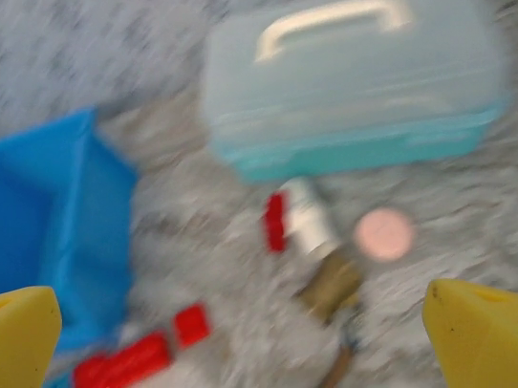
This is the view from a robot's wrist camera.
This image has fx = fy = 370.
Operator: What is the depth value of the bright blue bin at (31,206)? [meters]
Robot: 0.481 meters.
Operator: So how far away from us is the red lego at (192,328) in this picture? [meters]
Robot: 0.361 meters.
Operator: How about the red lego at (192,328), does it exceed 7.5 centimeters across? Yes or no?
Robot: No.
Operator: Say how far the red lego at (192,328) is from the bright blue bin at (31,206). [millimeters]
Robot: 274 millimeters.
